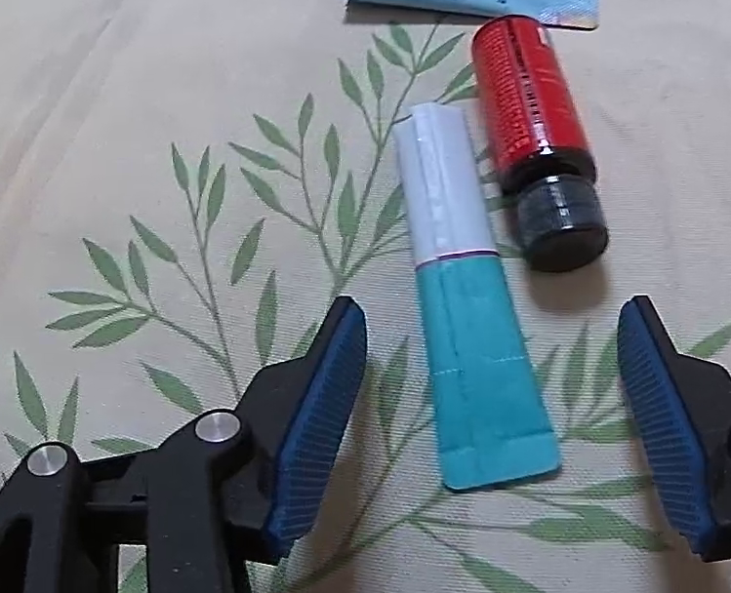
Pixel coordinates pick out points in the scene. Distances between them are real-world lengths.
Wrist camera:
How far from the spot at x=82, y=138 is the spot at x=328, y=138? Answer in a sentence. That's roughly 4 inches.
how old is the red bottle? i can't tell the bottle's age from this photo.
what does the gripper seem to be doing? it looks like it's lining up its open jaws to grab the teal and white packet.
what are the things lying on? they're on a cream cloth with a green leaf pattern.
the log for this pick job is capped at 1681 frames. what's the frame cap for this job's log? 1681 frames
